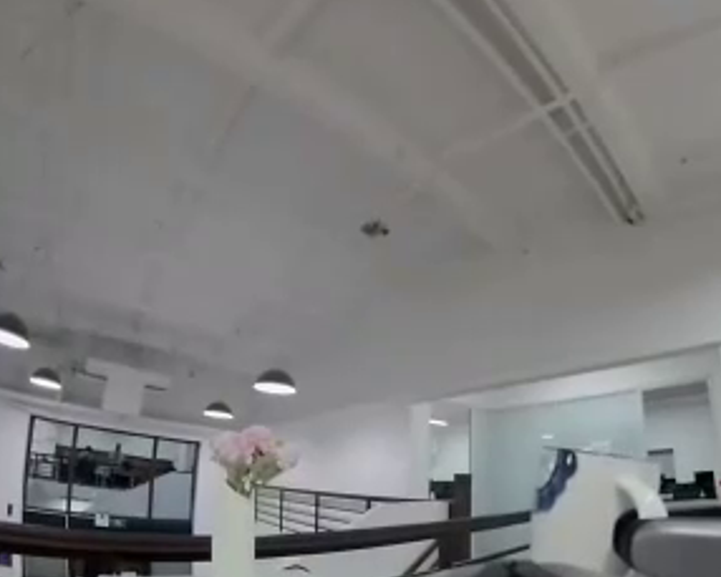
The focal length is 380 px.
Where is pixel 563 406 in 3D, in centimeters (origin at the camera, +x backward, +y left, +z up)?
(-441.3, -268.2, -155.3)

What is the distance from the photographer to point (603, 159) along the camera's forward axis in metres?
2.350

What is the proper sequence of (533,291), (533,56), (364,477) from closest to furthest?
(533,56), (533,291), (364,477)

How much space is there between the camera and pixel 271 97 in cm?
282.4

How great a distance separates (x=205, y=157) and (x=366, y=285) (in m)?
2.369

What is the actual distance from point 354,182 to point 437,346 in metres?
1.954

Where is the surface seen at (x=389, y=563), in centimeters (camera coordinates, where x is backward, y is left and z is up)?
(-291.4, -10.8, -245.3)

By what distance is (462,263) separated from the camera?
4296 mm

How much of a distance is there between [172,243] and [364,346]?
2669 mm

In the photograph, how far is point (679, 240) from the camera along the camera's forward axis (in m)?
2.396

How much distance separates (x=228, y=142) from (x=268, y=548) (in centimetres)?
303.1

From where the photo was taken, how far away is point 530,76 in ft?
6.924

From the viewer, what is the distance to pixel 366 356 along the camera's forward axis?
5170mm

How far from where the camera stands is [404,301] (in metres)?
4.883

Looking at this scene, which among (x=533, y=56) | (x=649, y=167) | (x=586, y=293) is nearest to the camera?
(x=533, y=56)

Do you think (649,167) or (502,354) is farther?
(502,354)

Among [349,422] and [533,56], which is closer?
[533,56]

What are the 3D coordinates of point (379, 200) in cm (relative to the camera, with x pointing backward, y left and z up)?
(-359.6, -15.4, 80.4)

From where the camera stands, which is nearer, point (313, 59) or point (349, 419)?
point (313, 59)

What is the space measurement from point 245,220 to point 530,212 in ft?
9.237

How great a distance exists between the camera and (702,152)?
6.823ft

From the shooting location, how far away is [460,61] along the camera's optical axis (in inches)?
89.94

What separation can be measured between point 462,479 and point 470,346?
4.693ft
